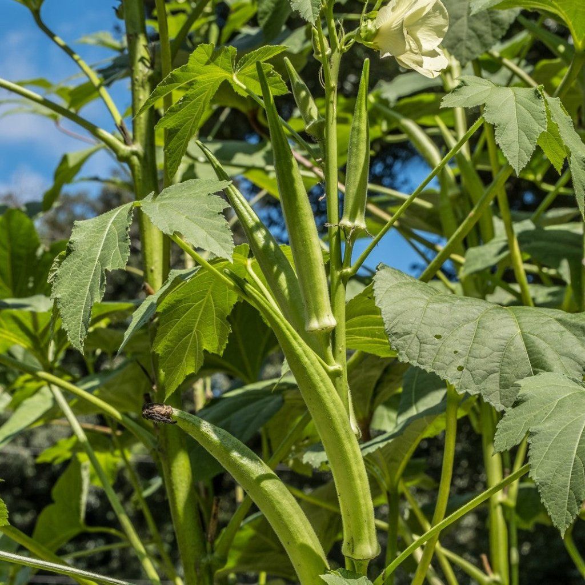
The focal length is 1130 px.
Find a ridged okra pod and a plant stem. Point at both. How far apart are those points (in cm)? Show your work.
Ridged okra pod: at (299, 222), depth ≈ 70.1 cm
Plant stem: at (415, 195), depth ≈ 71.4 cm
Gap in the image plane ≈ 7.6 cm
Depth gap = 71.4 − 70.1 = 1.3 cm
Distance = √(gap in the image plane² + depth gap²) = √(7.6² + 1.3²) = 7.7 cm
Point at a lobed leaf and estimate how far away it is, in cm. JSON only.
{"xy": [89, 267], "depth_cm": 68.9}
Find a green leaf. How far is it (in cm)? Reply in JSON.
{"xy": [195, 322], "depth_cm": 81.6}
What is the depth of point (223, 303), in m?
0.814
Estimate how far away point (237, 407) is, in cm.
105.1
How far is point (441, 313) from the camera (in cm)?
73.3
